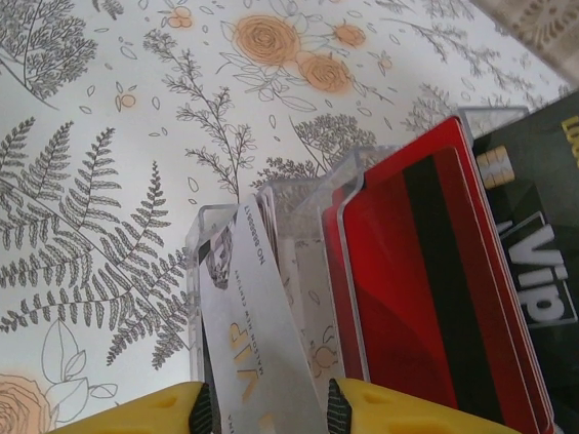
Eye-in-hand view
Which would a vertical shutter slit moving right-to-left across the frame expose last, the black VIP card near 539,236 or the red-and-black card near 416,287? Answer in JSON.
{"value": "the red-and-black card"}

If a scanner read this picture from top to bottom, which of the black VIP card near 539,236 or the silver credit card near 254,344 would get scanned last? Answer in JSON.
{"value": "the silver credit card"}

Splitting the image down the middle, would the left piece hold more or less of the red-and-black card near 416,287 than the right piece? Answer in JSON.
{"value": "less"}

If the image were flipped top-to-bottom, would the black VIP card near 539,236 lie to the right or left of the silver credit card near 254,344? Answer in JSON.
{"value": "right"}

